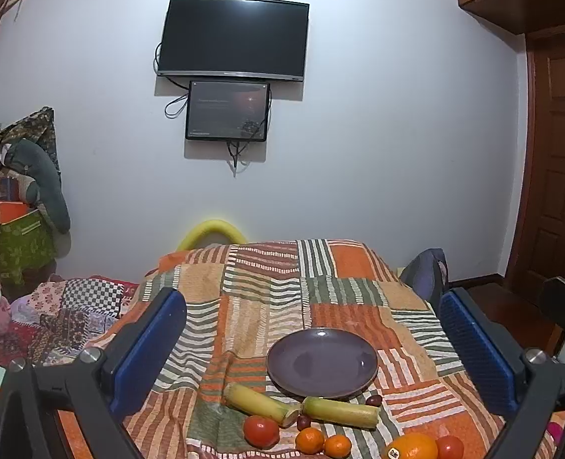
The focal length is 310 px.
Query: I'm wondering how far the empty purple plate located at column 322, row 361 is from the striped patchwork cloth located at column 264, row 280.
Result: about 0.31 m
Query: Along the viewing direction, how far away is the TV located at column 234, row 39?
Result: about 1.26 m
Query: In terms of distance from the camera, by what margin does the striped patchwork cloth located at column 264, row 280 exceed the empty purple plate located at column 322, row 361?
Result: about 0.26 m
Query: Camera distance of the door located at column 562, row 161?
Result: about 1.36 m
